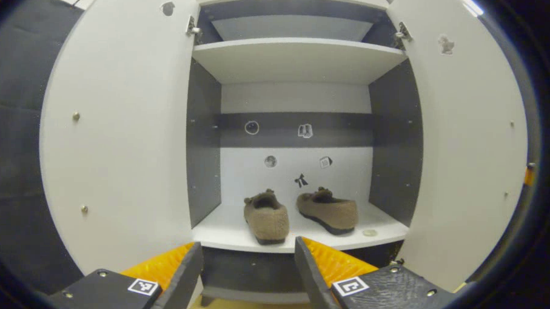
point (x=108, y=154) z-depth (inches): 5.9
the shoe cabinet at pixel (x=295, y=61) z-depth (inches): 16.9
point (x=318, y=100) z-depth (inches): 22.7
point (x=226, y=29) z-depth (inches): 17.8
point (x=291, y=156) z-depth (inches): 23.2
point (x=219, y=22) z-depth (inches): 16.0
